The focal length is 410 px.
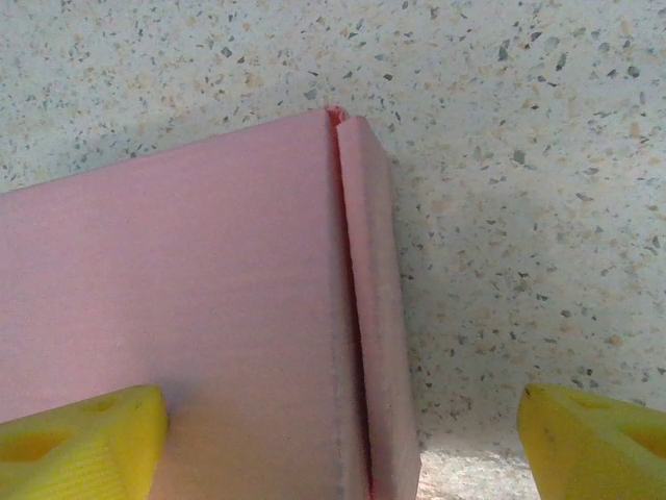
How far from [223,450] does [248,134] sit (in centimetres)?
7.6

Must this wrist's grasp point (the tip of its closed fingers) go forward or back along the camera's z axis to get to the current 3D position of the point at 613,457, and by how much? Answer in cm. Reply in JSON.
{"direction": "back", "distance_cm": 3.0}

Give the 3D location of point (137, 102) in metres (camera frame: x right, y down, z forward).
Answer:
(-0.082, -0.063, 0.169)

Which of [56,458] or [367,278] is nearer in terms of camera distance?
[56,458]

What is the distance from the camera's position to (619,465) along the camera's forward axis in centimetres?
6.2

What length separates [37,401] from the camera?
11.7 cm

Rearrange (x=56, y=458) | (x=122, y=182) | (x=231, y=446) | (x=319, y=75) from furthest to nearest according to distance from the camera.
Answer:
(x=319, y=75), (x=122, y=182), (x=231, y=446), (x=56, y=458)

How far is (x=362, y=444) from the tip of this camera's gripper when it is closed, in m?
0.010

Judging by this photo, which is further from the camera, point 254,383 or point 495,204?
point 495,204

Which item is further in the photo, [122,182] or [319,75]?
[319,75]

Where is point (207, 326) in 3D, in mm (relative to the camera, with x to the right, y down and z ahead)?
(-31, 18, 100)

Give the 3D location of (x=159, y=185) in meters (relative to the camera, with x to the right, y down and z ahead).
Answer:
(-0.048, -0.019, 0.111)

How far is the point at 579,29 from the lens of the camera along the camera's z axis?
113mm

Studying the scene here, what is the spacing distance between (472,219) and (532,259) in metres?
0.021

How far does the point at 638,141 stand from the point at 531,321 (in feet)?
0.187

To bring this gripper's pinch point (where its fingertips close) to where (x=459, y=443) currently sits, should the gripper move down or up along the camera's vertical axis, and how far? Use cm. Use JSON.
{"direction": "down", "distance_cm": 2.5}

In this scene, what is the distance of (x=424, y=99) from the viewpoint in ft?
0.422

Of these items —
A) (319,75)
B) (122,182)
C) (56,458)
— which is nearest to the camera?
(56,458)

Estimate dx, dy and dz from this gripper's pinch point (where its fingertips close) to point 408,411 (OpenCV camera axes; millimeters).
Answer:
(20, 12, 27)

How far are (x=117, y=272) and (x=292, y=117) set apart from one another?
0.212 feet

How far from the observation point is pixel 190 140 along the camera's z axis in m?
0.160

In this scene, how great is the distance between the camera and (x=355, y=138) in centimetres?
9.6

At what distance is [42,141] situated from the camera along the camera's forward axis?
0.190 meters

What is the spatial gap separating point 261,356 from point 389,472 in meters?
0.039

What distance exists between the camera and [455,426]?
0.129 m

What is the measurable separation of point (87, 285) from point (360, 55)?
111 millimetres

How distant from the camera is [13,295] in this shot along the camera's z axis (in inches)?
4.98
